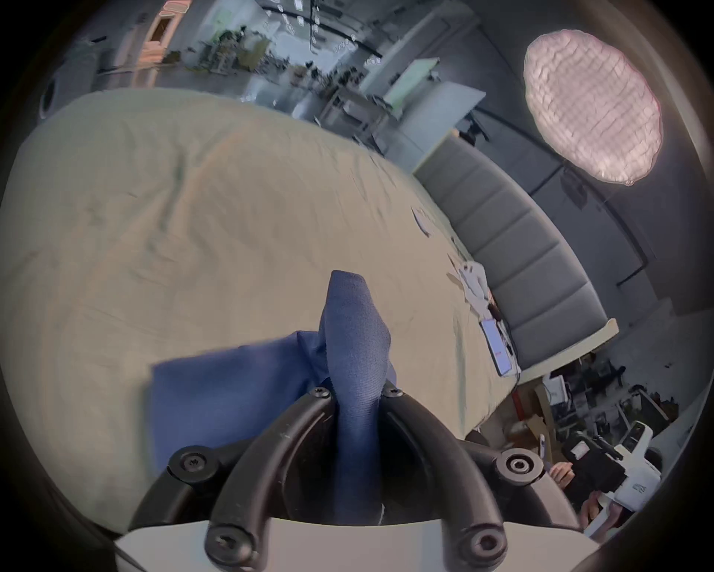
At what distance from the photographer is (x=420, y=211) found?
0.71 metres

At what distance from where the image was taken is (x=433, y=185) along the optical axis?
94.7 centimetres

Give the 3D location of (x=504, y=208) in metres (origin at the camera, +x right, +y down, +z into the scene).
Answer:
(0.565, -0.302, 0.656)

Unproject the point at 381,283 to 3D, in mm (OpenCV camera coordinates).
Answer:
(41, -6, 356)

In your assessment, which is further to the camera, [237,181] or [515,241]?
[515,241]

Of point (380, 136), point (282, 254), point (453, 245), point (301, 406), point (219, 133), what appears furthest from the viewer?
point (380, 136)

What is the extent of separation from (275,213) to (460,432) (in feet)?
1.52

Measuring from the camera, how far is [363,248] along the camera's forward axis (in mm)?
382

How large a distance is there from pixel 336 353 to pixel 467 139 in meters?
4.54

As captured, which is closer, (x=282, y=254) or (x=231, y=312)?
(x=231, y=312)

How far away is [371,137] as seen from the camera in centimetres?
371.0

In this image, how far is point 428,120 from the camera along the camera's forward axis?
233.3 cm

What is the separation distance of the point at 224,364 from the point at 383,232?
40.2 cm

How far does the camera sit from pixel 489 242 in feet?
2.32

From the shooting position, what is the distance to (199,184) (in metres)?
0.24

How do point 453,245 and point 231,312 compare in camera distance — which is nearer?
point 231,312

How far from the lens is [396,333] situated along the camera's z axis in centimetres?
31.1

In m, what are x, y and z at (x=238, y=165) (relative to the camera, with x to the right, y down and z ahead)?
(-0.221, -0.226, 0.313)

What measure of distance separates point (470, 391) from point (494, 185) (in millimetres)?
786

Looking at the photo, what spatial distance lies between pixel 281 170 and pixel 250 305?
0.31 metres

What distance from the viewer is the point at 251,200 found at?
0.938ft

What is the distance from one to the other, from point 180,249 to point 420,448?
10.65 inches

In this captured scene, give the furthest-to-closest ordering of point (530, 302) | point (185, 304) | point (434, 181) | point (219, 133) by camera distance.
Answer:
point (434, 181) > point (530, 302) > point (219, 133) > point (185, 304)
